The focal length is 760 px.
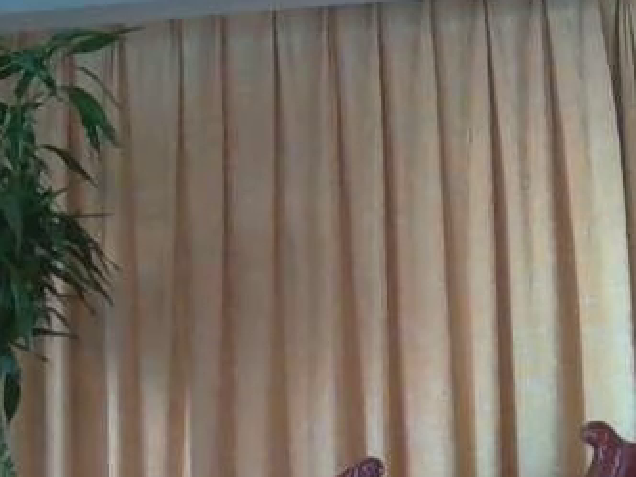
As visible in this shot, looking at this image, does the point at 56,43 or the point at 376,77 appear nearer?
the point at 56,43

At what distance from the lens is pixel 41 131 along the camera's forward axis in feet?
8.66

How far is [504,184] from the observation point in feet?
8.25

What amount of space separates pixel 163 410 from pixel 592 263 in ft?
4.79

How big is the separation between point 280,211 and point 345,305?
0.38 metres

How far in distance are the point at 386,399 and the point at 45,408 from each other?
115.1 cm

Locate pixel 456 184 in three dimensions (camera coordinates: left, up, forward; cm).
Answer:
(-44.8, 16.9, 252.7)

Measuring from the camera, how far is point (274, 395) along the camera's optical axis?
244.2 centimetres

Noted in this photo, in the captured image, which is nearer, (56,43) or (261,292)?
(56,43)

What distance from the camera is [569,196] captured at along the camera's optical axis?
248.8cm

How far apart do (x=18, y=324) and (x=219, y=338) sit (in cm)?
85.4

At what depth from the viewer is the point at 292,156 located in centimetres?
258.5

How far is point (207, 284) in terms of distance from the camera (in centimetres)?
252.2

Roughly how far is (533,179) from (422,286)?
49.3 centimetres

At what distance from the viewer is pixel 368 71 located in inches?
103.14

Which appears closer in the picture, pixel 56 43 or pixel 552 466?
pixel 56 43

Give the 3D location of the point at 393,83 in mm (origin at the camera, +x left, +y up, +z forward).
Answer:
(-247, 508, 2610)

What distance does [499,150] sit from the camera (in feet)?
8.35

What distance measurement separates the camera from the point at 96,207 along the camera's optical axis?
8.512ft

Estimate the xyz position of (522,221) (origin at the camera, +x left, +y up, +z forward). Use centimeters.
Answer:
(-65.0, 5.0, 248.3)

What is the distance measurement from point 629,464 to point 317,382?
974 millimetres
